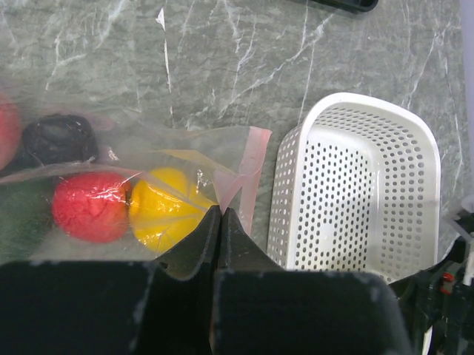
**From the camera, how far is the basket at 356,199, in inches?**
Estimated at 17.4in.

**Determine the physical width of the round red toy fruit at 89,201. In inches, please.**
Something like 2.4in.

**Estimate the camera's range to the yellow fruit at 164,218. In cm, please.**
Approximately 25.1cm.

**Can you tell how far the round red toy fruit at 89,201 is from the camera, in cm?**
Maybe 23.5cm.

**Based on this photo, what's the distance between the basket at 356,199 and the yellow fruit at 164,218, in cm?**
Roughly 31.1cm.

